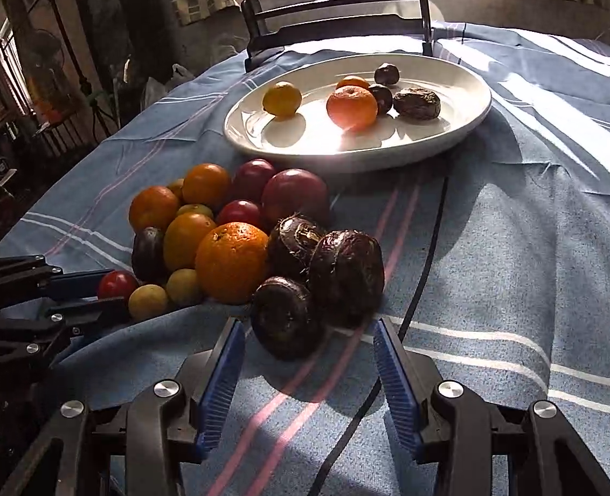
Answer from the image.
Operator: I'd like the distance from the camera to the dark brown fruit at [287, 316].
Robot: Roughly 14.3 centimeters.
Operator: What is the depth value of the spot at [98, 85]?
Robot: The depth is 165.1 centimeters.
Operator: what is distance between the spot at [393, 72] and the dark brown fruit at [287, 316]
Robot: 31.7 centimeters
Operator: Compared with the spot at [543, 139], is the spot at [160, 322] farther from the camera?
Robot: No.
Operator: How far apart are the spot at [47, 90] and the spot at [543, 139] in real space, point to point?
Robot: 314.7 centimeters or so.
Operator: Where along the depth axis is the spot at [47, 90], counting from the camera?
Robot: That's 190.8 centimeters.
Operator: From the camera, how far is the spot at [393, 72]?
Robot: I'd say 33.1 centimeters.
Operator: What's the as-the-crow-flies distance from the spot at [297, 225] to the spot at [98, 85]?
Robot: Around 224.1 centimeters, point to point.
